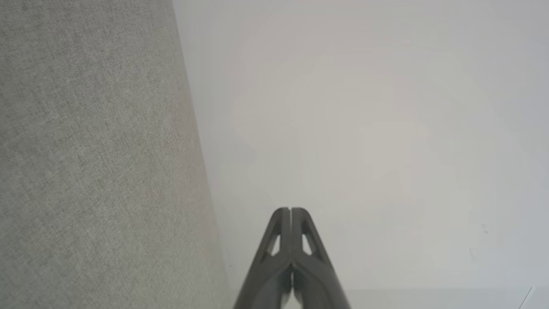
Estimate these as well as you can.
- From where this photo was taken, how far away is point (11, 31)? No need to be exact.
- 14 cm
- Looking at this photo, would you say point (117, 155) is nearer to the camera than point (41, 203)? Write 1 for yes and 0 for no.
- 0
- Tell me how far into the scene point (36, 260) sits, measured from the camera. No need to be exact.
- 15 cm
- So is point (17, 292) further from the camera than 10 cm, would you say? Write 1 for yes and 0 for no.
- 1
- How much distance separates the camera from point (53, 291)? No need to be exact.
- 15 cm
